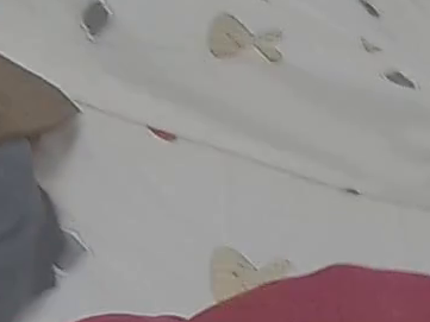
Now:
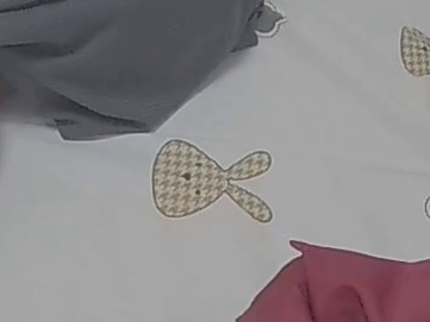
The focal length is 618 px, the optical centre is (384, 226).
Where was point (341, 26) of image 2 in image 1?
[148, 253]
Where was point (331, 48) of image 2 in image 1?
[135, 283]
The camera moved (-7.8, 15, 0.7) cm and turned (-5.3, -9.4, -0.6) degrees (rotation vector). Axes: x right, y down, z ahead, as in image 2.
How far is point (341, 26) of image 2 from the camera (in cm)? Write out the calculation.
Match in image 1: (148, 253)
Lens distortion: too large to triangulate
Estimated depth: about 52.9 cm
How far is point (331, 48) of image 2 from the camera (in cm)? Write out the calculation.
Match in image 1: (135, 283)
Lens distortion: too large to triangulate
Estimated depth: about 50.8 cm
